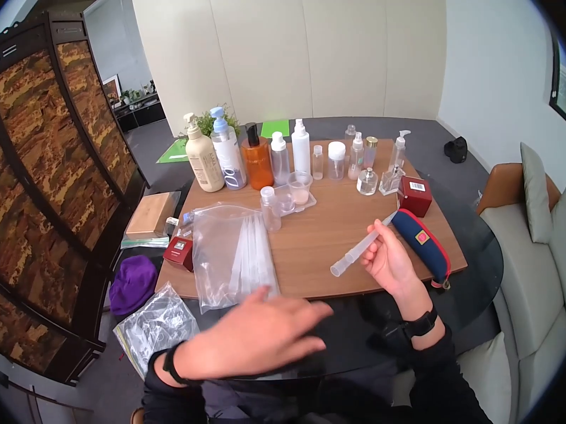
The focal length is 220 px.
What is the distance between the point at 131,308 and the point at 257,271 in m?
0.327

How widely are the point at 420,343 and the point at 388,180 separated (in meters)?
0.404

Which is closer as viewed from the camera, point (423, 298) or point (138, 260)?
point (423, 298)

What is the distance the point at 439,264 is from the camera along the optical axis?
1.188 ft

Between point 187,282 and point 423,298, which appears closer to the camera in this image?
point 423,298

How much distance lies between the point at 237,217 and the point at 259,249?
4.93 inches

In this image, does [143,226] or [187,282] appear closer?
[187,282]

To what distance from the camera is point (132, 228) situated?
50.3 cm

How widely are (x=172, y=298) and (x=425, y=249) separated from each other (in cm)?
54.7

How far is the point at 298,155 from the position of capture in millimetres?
560

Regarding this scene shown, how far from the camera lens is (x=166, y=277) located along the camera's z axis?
0.445m

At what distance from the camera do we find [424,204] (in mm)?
453

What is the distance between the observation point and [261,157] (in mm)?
553

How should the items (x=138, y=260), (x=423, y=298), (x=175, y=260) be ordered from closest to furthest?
1. (x=423, y=298)
2. (x=175, y=260)
3. (x=138, y=260)

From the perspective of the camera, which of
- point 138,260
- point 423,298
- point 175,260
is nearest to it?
point 423,298

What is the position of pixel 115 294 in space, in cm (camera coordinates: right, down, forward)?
(-39.9, 20.7, 38.0)

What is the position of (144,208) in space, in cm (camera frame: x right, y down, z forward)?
(-41.1, -0.8, 55.3)

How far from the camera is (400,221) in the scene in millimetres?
442

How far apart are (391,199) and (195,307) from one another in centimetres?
55.1

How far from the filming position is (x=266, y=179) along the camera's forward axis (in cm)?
60.0

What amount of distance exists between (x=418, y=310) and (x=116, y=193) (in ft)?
5.514

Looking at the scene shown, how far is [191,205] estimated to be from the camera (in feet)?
1.959

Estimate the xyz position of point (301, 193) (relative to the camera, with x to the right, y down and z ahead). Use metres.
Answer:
(0.047, -0.046, 0.554)
